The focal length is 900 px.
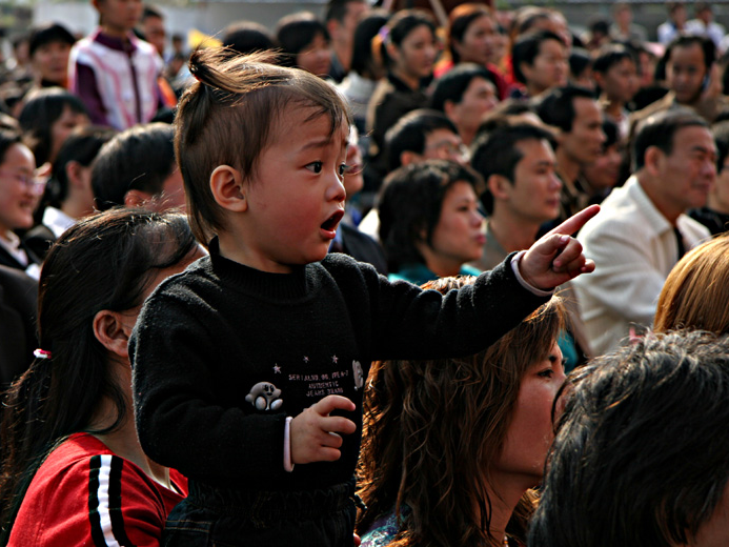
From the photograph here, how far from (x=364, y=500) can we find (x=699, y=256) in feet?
3.57

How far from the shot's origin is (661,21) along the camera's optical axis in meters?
17.3

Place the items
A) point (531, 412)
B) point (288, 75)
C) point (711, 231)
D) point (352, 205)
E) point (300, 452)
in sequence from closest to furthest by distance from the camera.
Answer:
point (300, 452) → point (288, 75) → point (531, 412) → point (711, 231) → point (352, 205)

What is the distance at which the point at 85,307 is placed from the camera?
2.07 metres

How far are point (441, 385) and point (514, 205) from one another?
3206mm

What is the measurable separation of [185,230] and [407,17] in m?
6.30

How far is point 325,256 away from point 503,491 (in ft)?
2.77

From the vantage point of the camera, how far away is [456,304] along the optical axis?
69.3 inches

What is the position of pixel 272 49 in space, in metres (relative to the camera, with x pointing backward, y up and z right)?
(-2.26, 0.56, -0.23)

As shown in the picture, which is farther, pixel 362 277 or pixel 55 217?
pixel 55 217

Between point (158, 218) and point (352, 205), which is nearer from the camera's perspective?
point (158, 218)

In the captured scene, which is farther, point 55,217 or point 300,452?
point 55,217

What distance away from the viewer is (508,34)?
1241cm

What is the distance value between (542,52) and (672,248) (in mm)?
4121

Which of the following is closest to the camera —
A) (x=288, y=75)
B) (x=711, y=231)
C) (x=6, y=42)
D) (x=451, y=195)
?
(x=288, y=75)

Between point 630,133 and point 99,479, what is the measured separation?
6.23 meters

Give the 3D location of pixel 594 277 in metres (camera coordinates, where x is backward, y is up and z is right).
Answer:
(-4.71, -0.02, 1.20)

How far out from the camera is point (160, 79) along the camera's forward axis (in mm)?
7941

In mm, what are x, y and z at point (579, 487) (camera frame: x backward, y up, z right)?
(-1379, -326, 327)

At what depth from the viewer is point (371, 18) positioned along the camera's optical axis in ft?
28.8

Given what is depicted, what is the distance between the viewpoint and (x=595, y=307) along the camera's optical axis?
4743 millimetres

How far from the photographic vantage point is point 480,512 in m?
2.15

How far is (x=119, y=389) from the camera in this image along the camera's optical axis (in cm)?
205
